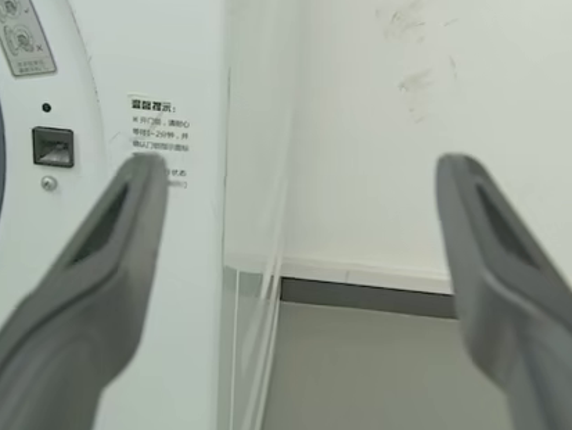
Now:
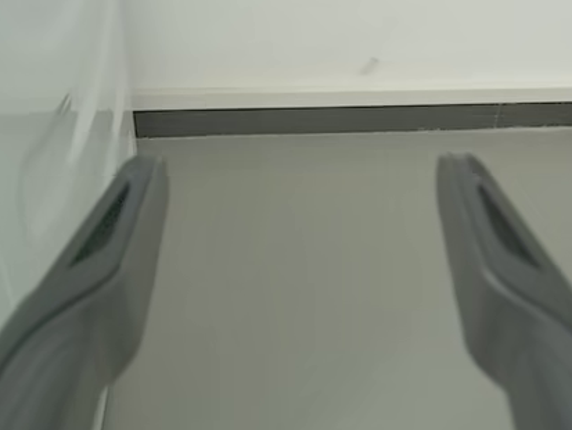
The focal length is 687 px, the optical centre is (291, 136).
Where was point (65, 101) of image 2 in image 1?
[263, 267]
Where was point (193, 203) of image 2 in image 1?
[321, 366]
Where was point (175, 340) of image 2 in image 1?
out of view
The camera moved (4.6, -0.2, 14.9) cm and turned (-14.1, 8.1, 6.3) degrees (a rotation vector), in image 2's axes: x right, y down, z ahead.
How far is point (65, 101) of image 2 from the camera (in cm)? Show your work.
In image 1: (263, 267)
Lens distortion: small
Corrected for the turn = (263, 267) rotated by (14.1, -8.1, -6.3) degrees = (171, 105)
Disparity in x = 171 - 65 = 106 px
Pixels from centre = 171 - 291 = -120 px
Depth = (focal length * move right - pixels from centre * move ahead) / disparity = (687 * 4.6 - (-120) * 14.9) / 106 = (3160.2 - (-1788)) / 106 = 4948.2 / 106 = 46.7 cm
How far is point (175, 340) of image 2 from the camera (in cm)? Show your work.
In image 1: out of view, so can't triangulate
Depth ~ 65.9 cm
